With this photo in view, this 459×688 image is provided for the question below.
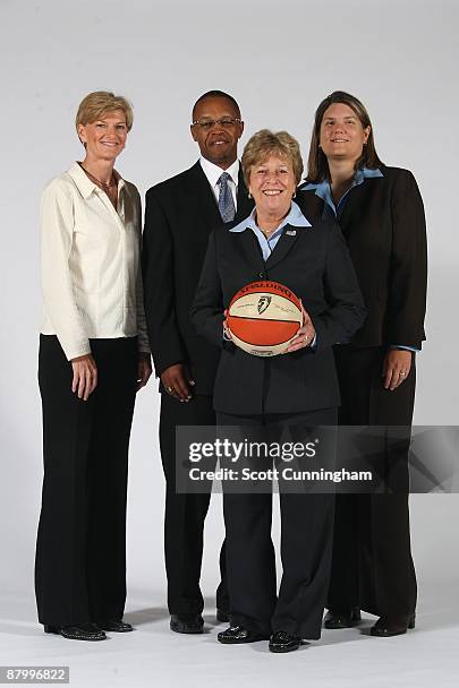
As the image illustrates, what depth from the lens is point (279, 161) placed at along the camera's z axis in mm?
4723

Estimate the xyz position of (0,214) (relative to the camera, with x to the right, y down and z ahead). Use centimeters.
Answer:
(-91, -52, 665)

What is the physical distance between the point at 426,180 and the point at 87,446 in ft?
7.03

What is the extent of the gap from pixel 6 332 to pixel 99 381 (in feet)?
5.38

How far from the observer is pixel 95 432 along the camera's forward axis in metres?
5.05

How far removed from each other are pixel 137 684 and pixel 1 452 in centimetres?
219

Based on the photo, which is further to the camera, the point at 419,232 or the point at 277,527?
the point at 277,527

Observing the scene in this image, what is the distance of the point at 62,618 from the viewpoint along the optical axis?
4.97 m

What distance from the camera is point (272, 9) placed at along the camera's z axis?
6699 millimetres

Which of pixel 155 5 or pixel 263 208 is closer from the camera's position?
pixel 263 208

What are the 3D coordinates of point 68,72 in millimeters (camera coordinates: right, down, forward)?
(-643, -1084, 6656)

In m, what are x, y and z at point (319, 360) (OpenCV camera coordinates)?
(0.25, 0.05, 4.74)

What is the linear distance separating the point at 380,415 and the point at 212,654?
2.94ft

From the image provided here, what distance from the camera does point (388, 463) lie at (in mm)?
5113

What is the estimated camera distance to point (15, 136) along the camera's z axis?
6.64m

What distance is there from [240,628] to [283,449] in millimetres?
558

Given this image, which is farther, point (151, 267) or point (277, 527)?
point (277, 527)

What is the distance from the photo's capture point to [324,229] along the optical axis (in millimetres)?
4789

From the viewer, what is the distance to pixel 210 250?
4.85 meters

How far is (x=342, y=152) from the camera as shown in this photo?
5.04 metres

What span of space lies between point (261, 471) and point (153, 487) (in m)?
1.86
